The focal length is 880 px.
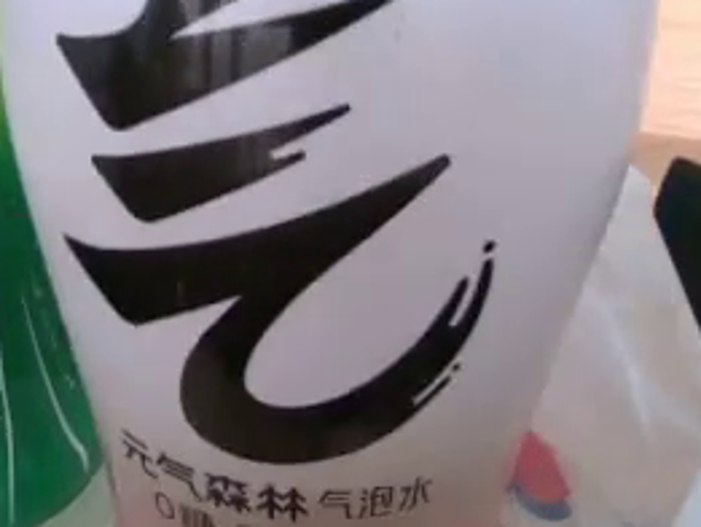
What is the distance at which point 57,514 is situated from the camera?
0.637ft

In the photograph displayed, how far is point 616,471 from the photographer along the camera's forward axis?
0.203 meters

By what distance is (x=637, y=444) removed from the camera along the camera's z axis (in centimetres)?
19.9

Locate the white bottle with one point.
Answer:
[329, 65]

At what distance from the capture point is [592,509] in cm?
20.8

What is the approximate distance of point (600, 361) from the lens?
21.1 cm

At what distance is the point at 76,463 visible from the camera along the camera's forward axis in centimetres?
19.3

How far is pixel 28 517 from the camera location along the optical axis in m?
0.188

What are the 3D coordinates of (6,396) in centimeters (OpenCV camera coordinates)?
(-6.9, 2.7, 17.2)

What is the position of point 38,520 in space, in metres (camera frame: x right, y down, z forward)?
(-0.068, 0.056, 0.190)

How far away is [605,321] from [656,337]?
12mm

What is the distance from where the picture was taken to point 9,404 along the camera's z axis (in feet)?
0.567
